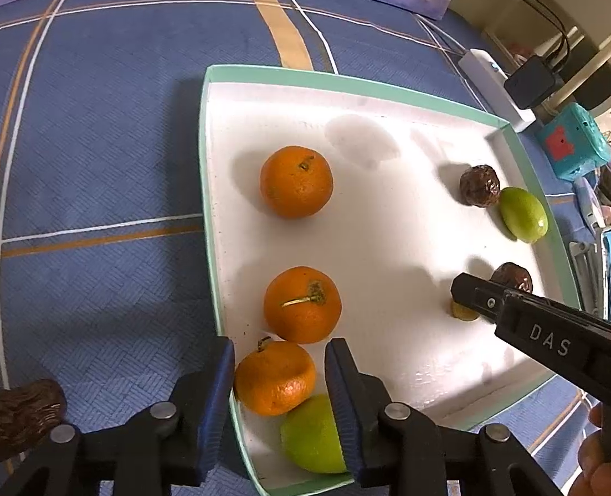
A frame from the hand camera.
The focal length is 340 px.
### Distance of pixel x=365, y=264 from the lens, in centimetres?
19.4cm

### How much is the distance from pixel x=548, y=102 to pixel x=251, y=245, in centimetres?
57.7cm

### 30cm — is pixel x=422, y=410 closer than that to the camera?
yes

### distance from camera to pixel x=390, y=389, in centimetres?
17.2cm

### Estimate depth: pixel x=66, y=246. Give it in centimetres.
14.1cm

